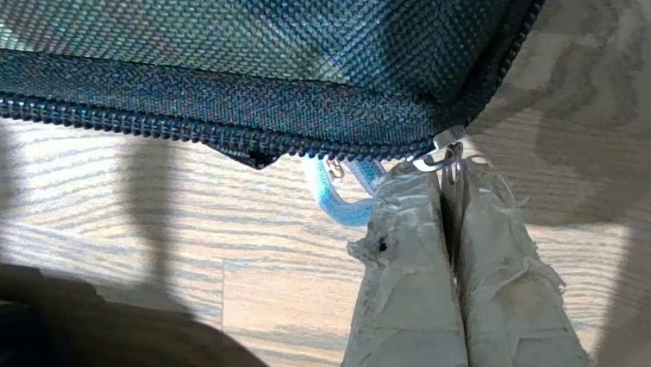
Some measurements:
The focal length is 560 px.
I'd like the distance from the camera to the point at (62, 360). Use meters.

0.429

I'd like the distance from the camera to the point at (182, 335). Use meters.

0.402

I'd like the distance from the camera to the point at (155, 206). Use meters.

0.351

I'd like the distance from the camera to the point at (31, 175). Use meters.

0.352

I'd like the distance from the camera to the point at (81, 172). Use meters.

0.347

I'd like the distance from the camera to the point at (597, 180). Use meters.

0.304

